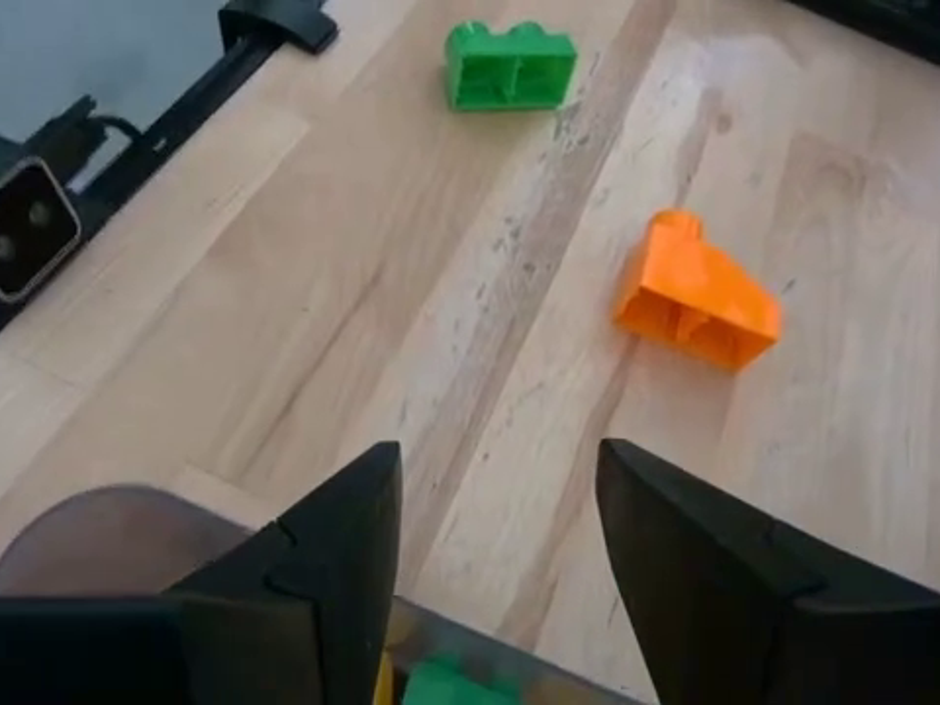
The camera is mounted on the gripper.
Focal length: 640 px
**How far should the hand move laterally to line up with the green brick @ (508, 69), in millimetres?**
26 mm to the right

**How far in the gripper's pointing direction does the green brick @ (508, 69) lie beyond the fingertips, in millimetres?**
262 mm

